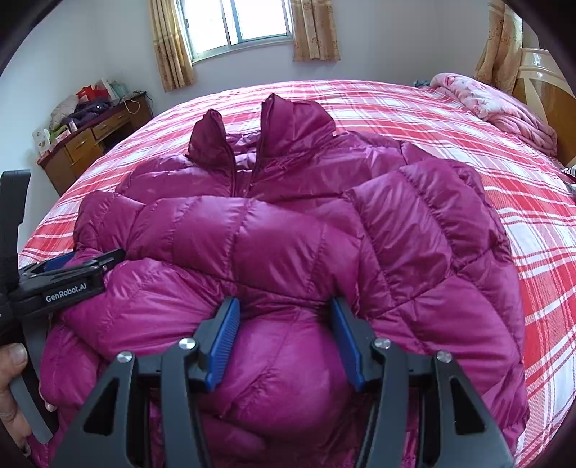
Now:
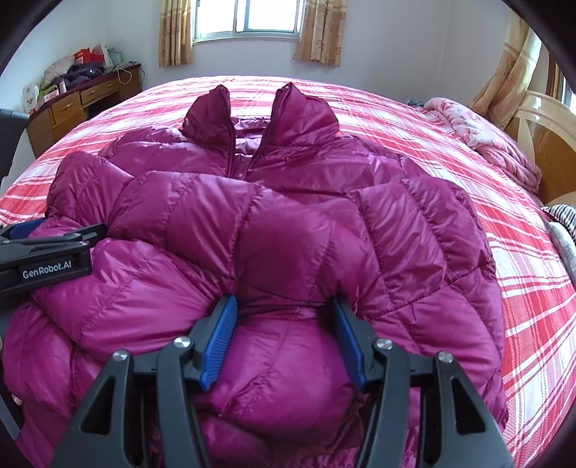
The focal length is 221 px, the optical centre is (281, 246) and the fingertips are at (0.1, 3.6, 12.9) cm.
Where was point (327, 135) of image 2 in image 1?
[323, 136]
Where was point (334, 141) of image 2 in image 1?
[331, 140]
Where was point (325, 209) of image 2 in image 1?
[322, 212]
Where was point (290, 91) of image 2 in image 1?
[273, 102]
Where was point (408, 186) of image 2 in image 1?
[405, 174]
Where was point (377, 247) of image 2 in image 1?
[375, 242]
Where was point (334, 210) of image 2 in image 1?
[331, 211]
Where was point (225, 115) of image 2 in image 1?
[220, 137]
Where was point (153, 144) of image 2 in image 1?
[162, 173]
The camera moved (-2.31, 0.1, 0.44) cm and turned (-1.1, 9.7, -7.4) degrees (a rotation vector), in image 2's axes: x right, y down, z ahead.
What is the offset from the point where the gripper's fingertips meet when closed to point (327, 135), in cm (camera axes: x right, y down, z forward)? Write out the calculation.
In image 1: (323, 136)
Lens distortion: significant, but it mostly cancels in the depth
With the camera's turn undone = (323, 136) rotated by (1.1, -9.7, 7.4) degrees = (299, 137)
Disparity in x = 299 - 327 = -28 px
Pixels from centre = 299 - 281 = 18 px
Depth = (focal length × move right - pixels from centre × move ahead) / disparity = (221 × (-2.31) - 18 × 0.44) / (-28) = (-510.51 - 7.92) / (-28) = -518.43 / (-28) = 18.5 cm
Right of the camera ≈ 4.2 cm
Down from the camera ≈ -10.3 cm
Offset = (right, down, depth) - fingertips = (4.2, -10.3, 18.5) - (0.1, 3.6, 12.9) = (4.1, -13.9, 5.6) cm
Between the fingers? no
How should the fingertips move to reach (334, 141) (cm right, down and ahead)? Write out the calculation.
In image 1: (331, 140)
Lens distortion: significant, but it mostly cancels in the depth
With the camera's turn undone = (331, 140) rotated by (1.1, -9.7, 7.4) degrees = (306, 143)
Disparity in x = 306 - 334 = -28 px
Pixels from centre = 306 - 281 = 25 px
Depth = (focal length × move right - pixels from centre × move ahead) / disparity = (221 × (-2.31) - 25 × 0.44) / (-28) = (-510.51 - 11) / (-28) = -521.51 / (-28) = 18.6 cm
Right of the camera ≈ 4.9 cm
Down from the camera ≈ -9.8 cm
Offset = (right, down, depth) - fingertips = (4.9, -9.8, 18.6) - (0.1, 3.6, 12.9) = (4.8, -13.4, 5.7) cm
Between the fingers? no
